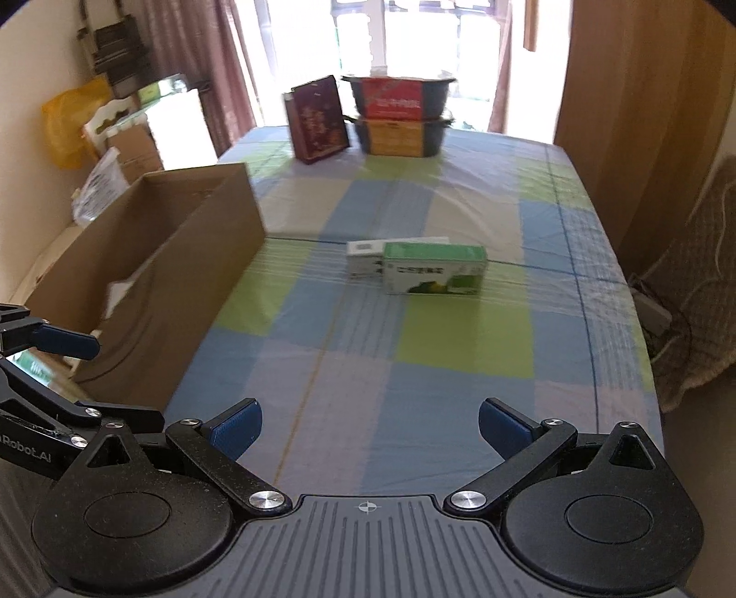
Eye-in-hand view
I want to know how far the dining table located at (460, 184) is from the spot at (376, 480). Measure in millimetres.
482
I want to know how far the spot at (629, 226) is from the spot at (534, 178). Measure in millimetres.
467
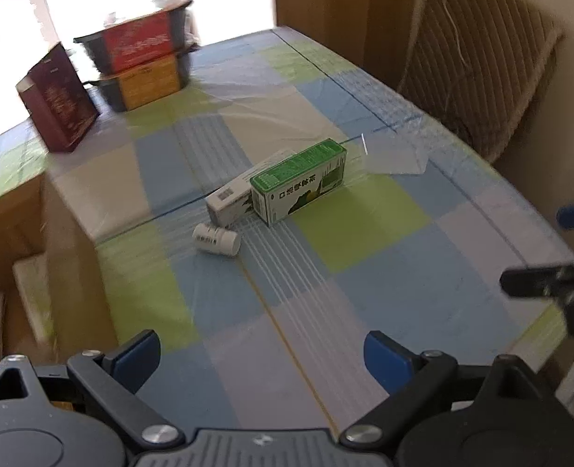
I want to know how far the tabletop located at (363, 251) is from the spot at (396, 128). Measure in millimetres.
239
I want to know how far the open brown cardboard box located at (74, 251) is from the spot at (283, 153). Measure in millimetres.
255
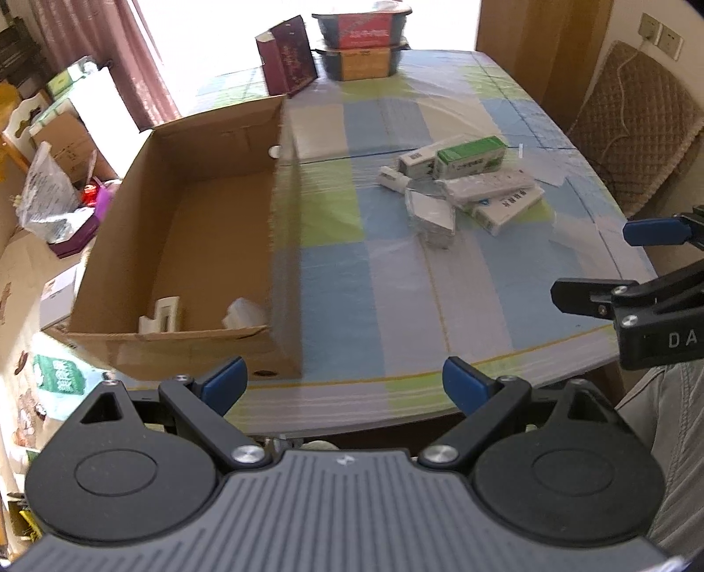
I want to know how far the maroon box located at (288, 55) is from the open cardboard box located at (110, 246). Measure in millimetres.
485
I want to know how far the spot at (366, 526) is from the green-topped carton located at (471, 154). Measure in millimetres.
451
